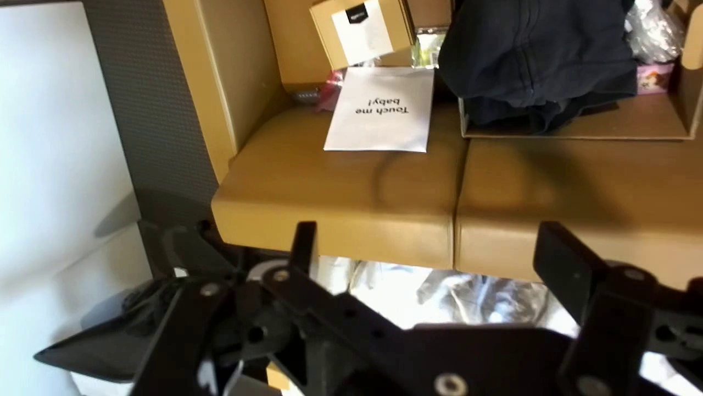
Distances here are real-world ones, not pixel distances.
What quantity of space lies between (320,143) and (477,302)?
0.618 m

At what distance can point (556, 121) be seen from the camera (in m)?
0.757

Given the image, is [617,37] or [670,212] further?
[617,37]

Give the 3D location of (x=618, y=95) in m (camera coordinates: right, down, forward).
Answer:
(0.504, -0.198, 0.769)

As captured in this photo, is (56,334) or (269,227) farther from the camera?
(56,334)

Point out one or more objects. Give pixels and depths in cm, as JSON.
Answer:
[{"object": "small pink printed packet", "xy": [653, 78], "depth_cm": 81.5}]

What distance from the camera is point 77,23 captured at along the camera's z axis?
1.780 metres

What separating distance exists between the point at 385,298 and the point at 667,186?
2.332ft

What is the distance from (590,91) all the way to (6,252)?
217.1 centimetres

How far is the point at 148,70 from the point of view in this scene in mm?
1817

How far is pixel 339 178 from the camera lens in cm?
89.6

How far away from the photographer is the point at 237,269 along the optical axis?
6.860 feet

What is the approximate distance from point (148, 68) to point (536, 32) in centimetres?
169.2

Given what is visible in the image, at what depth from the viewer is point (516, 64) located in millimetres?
696

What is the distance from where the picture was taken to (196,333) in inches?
3.62

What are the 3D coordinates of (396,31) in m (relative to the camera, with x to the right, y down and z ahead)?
(0.102, -0.397, 0.952)

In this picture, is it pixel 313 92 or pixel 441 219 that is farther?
pixel 313 92

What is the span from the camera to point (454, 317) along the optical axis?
3.734 feet
